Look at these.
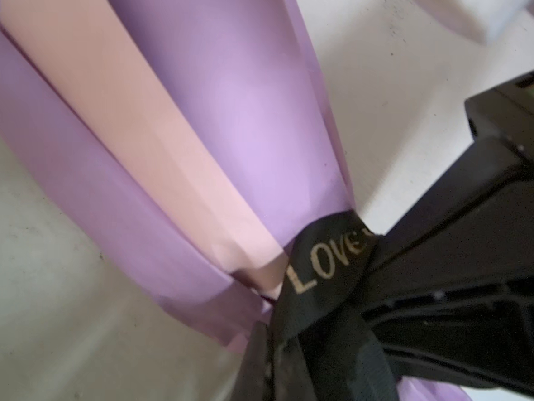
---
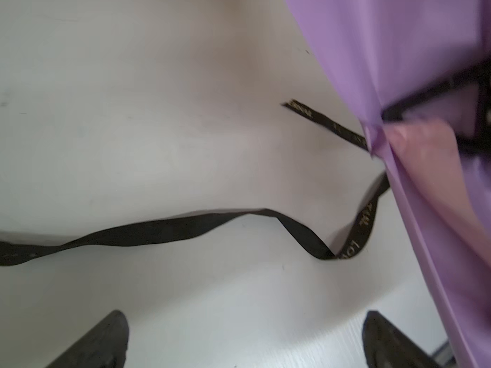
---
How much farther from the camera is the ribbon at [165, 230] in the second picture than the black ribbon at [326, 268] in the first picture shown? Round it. 0.17 m
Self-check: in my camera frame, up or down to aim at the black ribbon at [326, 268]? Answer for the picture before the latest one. up
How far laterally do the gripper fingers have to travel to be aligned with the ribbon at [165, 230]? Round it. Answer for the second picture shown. left: 0.09 m
